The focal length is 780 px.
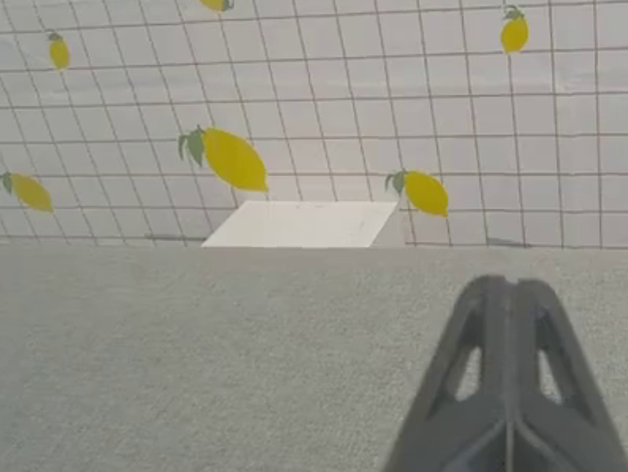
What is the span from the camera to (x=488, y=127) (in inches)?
35.54

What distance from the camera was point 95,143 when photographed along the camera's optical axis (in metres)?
1.144

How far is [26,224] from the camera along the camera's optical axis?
4.190ft

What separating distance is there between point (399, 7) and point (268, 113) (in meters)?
0.229

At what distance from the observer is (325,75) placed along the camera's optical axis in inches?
37.58

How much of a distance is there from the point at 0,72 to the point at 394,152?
21.79 inches

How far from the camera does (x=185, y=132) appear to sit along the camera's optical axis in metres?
1.076

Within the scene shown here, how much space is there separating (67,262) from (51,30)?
0.637m

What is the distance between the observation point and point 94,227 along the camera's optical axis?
1229 mm

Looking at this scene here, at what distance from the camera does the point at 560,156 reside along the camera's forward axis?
0.881 metres

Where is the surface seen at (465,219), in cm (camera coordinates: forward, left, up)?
(97.4, -19.4, 2.1)

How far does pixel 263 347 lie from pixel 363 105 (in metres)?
0.610

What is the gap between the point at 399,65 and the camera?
2.981 ft

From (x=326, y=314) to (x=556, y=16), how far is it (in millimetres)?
550

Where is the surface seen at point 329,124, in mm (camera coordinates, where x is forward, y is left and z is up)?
(986, -23, 139)

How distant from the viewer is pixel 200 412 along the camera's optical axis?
0.352m

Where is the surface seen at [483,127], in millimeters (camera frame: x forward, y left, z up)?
(905, -201, 129)
